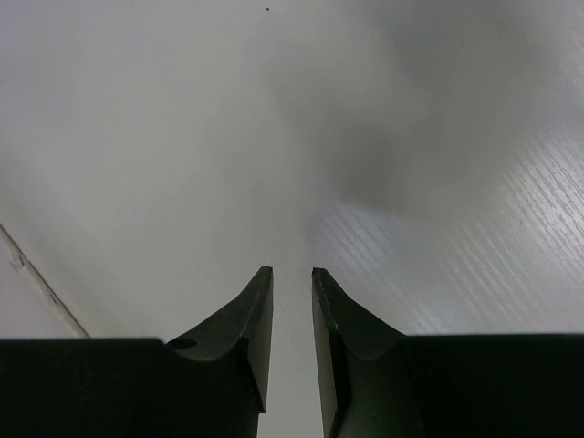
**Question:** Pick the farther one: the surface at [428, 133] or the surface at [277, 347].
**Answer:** the surface at [277, 347]

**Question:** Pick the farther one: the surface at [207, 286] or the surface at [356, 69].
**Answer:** the surface at [207, 286]

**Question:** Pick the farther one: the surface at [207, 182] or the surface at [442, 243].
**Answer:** the surface at [207, 182]

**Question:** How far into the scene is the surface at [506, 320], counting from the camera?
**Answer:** 17.0cm

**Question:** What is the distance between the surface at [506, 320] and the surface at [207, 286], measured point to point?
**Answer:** 17.8cm

